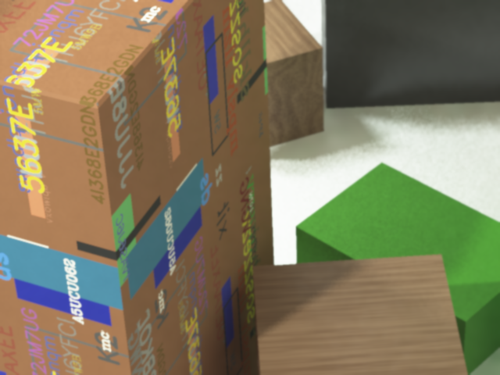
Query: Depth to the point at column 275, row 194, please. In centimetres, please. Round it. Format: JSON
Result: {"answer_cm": 60}
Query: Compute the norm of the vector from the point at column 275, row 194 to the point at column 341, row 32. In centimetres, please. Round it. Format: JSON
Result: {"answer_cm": 7}
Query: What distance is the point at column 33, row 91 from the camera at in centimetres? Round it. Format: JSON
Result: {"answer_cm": 37}
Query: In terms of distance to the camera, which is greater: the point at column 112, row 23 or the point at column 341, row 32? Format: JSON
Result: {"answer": "point at column 341, row 32"}
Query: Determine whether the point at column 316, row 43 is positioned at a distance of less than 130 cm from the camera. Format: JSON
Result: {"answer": true}
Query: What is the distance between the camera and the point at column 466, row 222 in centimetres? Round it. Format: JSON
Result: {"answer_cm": 54}
